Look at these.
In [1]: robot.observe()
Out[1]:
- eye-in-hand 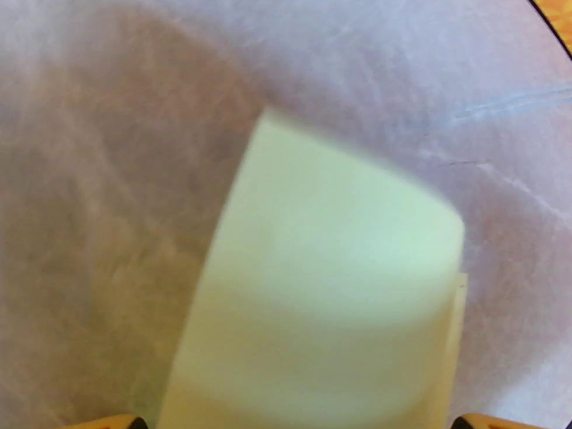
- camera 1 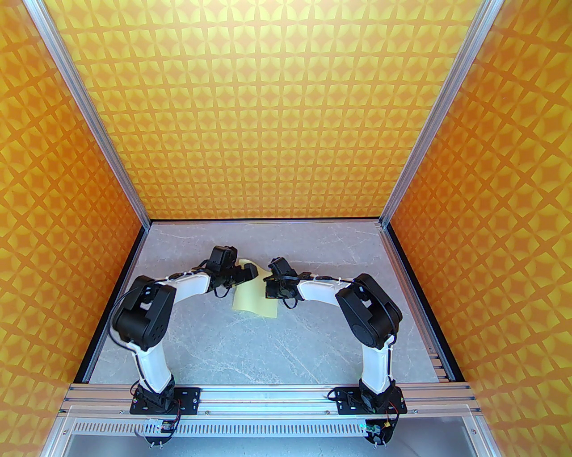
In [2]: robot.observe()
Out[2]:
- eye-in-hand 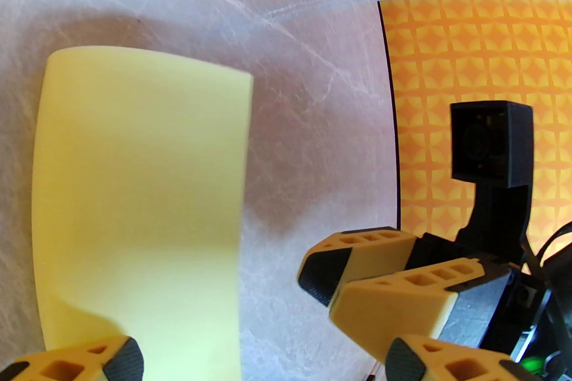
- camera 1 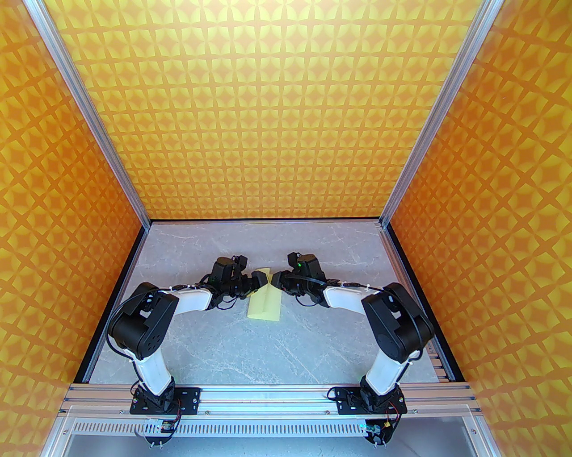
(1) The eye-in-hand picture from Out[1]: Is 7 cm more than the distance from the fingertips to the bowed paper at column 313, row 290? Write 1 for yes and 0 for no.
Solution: 1
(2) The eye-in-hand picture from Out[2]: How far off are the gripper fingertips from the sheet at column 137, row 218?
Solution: Distance is 4.8 cm.
